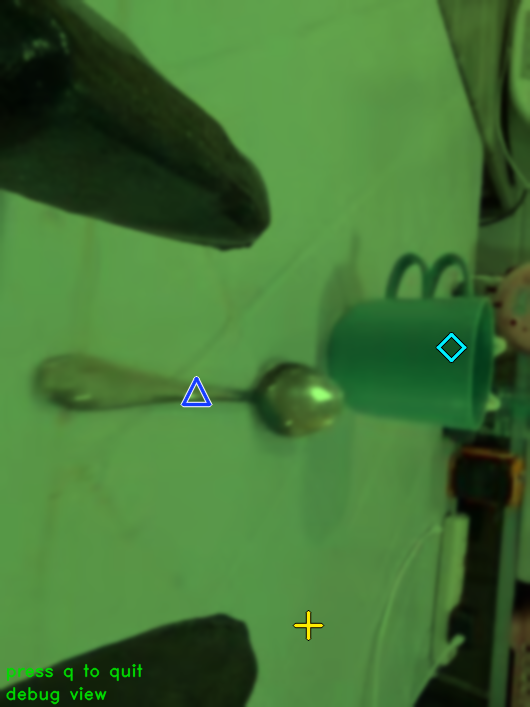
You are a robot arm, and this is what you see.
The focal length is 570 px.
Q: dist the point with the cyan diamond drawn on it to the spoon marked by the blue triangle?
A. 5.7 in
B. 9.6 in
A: A. 5.7 in
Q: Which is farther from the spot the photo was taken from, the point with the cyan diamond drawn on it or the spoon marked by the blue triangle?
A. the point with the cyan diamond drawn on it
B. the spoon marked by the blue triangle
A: A. the point with the cyan diamond drawn on it
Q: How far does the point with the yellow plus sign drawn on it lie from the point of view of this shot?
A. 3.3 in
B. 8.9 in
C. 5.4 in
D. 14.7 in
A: D. 14.7 in
